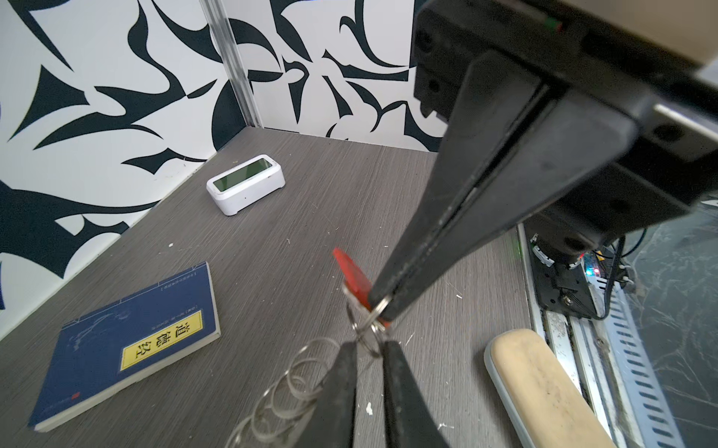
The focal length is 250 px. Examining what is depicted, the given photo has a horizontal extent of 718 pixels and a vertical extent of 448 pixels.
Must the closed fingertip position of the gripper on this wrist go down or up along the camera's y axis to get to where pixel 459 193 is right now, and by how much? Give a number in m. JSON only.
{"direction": "up", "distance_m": 0.056}

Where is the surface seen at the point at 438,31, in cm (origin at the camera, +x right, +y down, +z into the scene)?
(2.3, -5.6, 8.3)

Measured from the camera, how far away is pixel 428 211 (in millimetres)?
74

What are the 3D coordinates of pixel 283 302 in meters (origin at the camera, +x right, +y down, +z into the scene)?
(-0.126, 0.124, 0.373)

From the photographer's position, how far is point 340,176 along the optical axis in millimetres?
571

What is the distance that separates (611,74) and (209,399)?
416 mm

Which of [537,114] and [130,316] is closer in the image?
[537,114]

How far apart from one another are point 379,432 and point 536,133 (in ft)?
1.051

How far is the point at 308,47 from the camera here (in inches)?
23.95

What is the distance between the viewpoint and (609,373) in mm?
299

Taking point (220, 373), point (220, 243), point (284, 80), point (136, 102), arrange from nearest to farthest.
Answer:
point (220, 373) < point (220, 243) < point (136, 102) < point (284, 80)

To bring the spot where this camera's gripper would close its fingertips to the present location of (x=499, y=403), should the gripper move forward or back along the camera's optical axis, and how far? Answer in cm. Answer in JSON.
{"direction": "forward", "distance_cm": 19.3}

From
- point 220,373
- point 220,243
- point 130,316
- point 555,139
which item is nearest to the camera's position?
point 555,139

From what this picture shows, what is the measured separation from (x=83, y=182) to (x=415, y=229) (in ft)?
2.044

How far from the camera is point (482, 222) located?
0.070m

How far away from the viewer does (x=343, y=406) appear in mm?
64

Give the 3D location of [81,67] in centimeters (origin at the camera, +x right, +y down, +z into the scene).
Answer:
(-47.0, -22.5, 41.0)

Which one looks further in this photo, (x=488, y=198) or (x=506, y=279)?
(x=506, y=279)

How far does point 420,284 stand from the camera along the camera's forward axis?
0.075 metres

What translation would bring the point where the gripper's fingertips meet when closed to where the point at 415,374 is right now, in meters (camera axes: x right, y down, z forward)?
(0.059, 0.134, 0.214)

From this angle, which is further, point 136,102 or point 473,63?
point 136,102

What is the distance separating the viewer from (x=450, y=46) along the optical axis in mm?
83

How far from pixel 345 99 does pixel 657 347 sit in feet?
2.318

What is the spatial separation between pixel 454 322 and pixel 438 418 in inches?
4.30

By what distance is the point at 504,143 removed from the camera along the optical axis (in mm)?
70

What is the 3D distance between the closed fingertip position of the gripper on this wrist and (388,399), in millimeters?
24

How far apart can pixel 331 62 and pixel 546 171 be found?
0.660 meters
